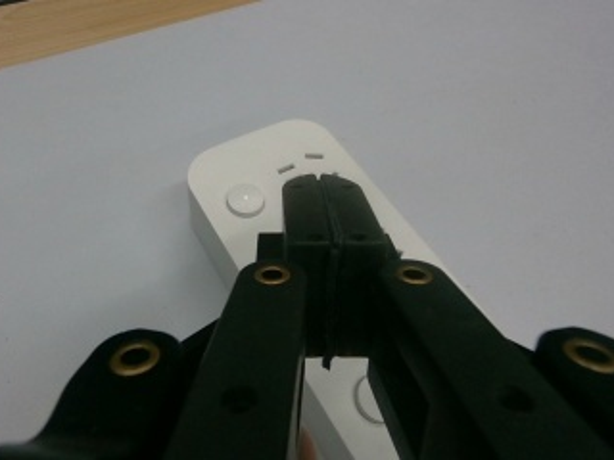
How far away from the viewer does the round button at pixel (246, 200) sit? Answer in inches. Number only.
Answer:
6.3
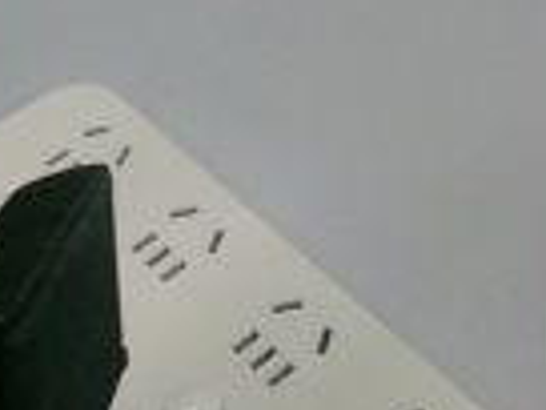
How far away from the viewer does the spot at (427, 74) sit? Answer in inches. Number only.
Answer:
12.4
